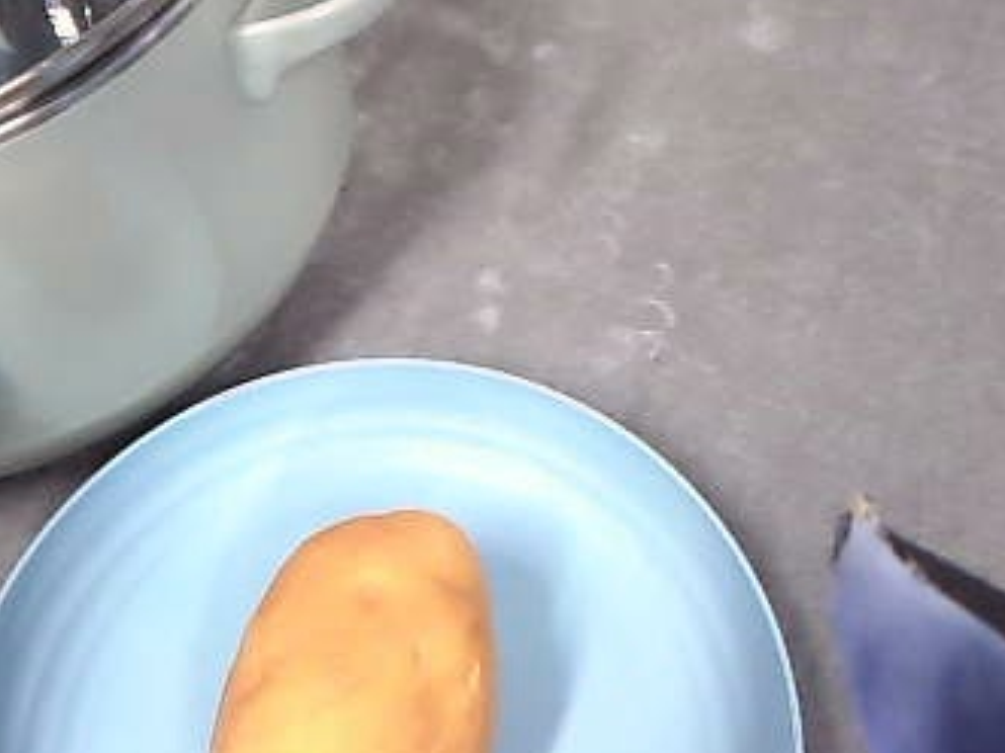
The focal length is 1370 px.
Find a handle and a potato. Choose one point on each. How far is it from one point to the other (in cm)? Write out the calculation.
Handle: pixel (277, 44), depth: about 33.7 cm
Potato: pixel (356, 712), depth: about 28.7 cm
Gap in the image plane: about 15.0 cm
Depth gap = 33.7 - 28.7 = 5.0 cm
Straight-line distance = sqrt(gap in the image plane^2 + depth gap^2) = sqrt(15.0^2 + 5.0^2) = 15.8 cm
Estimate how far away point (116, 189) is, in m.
0.332
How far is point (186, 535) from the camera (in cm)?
37.8
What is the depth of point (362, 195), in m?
0.462
